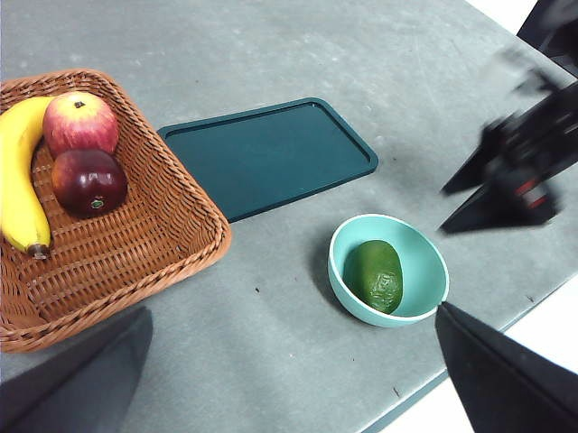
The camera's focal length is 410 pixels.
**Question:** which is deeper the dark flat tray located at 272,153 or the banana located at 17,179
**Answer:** The dark flat tray is the farther one.

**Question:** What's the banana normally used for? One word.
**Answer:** Eating

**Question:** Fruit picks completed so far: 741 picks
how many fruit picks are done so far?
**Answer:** 741 picks

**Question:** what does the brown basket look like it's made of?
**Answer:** Woven wicker or rattan-style material

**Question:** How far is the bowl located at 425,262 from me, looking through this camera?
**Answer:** About 42.3 centimeters.

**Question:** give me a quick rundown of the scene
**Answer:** A grey tabletop holds a brown woven basket with a banana and two reddish round fruits, next to an empty dark green tray. A mint bowl with a green avocado-like item sits nearer the right side. Dark, blurry shapes show at the right edge and in the lower corners.

